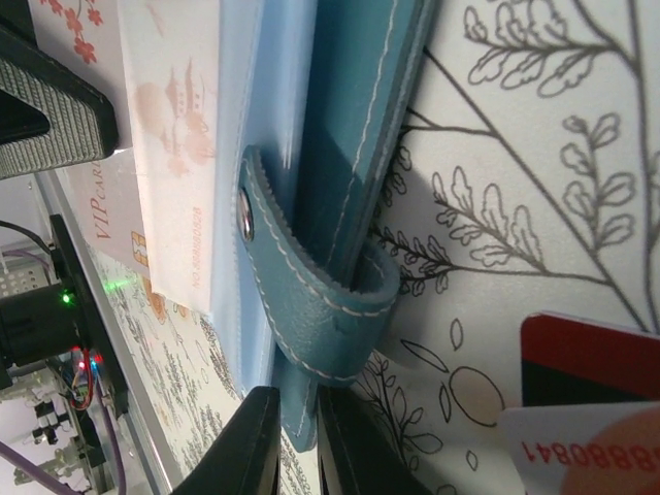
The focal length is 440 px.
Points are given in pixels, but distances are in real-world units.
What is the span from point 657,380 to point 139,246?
121 mm

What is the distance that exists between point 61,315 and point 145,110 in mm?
328

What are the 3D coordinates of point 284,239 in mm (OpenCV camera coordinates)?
(-7, -1, 67)

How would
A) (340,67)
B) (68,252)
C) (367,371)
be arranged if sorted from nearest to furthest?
(340,67)
(367,371)
(68,252)

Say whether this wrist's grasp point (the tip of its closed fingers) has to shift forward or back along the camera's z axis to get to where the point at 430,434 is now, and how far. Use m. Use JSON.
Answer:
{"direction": "back", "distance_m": 0.020}

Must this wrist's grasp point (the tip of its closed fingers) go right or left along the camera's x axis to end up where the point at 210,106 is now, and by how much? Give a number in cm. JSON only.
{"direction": "left", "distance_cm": 1.8}

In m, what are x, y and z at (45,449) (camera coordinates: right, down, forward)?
(-2.146, 1.521, 3.145)

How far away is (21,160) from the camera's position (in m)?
0.113

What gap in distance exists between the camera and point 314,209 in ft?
0.246

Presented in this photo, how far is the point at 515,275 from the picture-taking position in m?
0.056

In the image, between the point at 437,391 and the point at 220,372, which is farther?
the point at 220,372

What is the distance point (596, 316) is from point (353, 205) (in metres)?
0.035

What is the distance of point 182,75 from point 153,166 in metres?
0.028

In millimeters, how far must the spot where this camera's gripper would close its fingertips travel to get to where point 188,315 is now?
88

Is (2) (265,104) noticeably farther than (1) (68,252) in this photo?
No

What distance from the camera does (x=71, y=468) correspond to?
100.30 inches

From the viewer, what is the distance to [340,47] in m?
0.062

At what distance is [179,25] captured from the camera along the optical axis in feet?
0.270

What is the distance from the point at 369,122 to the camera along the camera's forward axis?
0.206 feet

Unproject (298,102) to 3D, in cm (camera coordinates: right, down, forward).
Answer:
(-0.5, -2.2, 6.7)

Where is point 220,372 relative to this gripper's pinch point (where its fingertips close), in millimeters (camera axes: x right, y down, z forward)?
(-34, 10, 59)

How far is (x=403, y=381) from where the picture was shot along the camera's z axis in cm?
7.7

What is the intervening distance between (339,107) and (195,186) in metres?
0.047

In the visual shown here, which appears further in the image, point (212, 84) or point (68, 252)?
point (68, 252)

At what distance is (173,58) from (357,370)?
7.0cm

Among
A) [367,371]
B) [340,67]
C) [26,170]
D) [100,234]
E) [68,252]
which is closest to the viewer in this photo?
[340,67]

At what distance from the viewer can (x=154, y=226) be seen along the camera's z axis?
118 mm
